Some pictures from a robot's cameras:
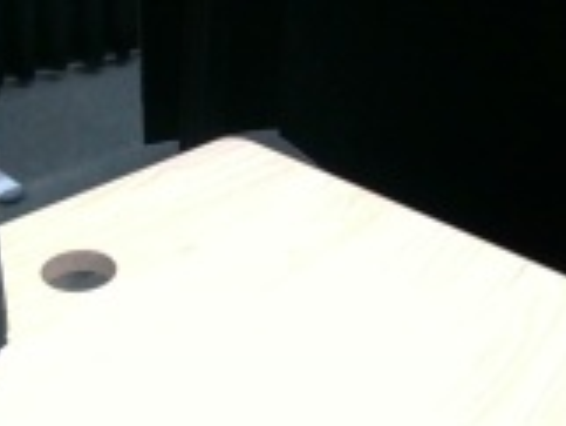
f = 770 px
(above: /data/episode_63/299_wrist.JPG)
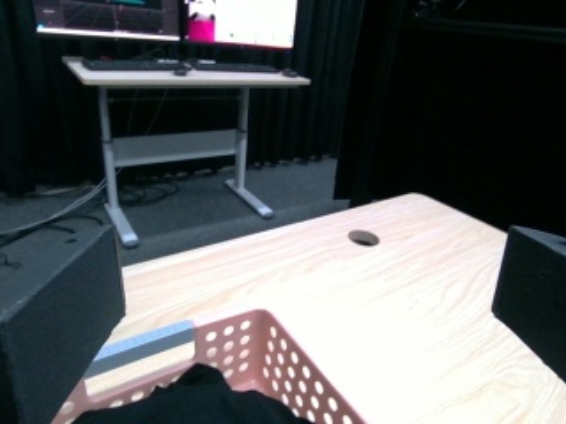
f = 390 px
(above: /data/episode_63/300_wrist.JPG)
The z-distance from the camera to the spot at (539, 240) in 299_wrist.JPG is 4.8 ft.
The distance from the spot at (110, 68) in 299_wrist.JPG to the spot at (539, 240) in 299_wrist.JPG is 6.1 ft.
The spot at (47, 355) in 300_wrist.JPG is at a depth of 0.2 ft.
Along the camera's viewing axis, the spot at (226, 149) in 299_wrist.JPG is 2.3 ft out.
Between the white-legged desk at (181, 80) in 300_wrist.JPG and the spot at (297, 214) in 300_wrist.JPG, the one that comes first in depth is the white-legged desk at (181, 80) in 300_wrist.JPG.
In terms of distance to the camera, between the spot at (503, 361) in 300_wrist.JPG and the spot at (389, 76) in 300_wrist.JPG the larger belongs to the spot at (389, 76) in 300_wrist.JPG.
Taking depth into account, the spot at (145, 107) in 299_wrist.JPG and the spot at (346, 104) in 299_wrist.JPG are 1.6 ft apart.
